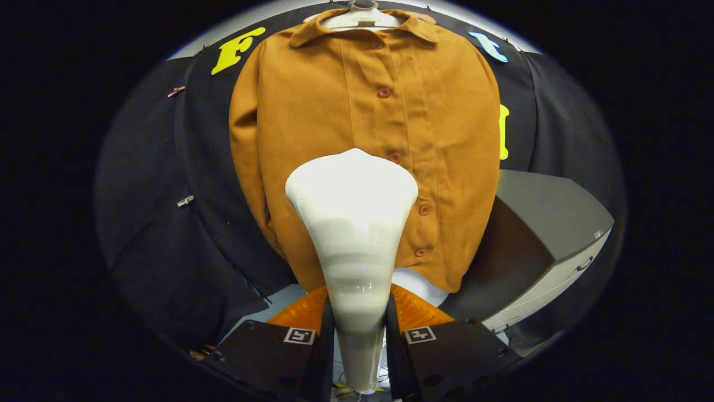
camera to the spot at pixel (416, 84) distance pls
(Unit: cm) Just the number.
17.1

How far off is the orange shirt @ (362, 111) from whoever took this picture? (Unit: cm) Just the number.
19.1

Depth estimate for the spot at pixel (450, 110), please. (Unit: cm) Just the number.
18.4

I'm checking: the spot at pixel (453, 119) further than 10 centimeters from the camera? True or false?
True.

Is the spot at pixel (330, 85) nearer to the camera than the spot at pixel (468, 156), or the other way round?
spot at pixel (330, 85)

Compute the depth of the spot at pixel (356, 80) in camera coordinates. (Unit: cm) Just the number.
17.3

